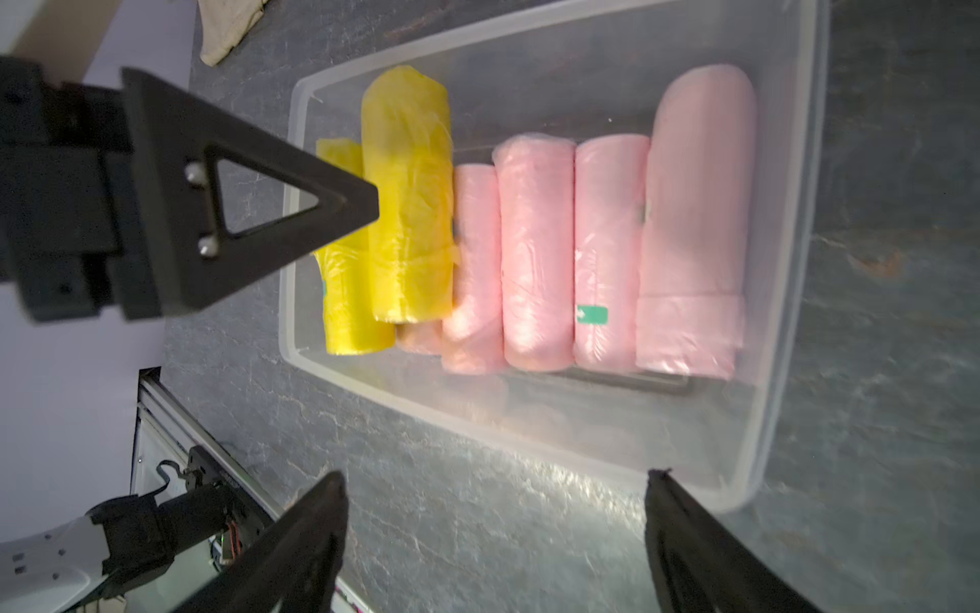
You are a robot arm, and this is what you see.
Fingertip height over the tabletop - 0.164 m.
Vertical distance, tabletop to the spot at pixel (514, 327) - 0.047 m.
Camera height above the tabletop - 0.248 m.
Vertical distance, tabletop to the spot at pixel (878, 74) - 0.000 m.
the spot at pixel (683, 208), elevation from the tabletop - 0.060 m.
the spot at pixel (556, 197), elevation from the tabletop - 0.048 m.
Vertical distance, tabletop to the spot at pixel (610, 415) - 0.000 m.
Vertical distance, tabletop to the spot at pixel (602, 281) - 0.044 m.
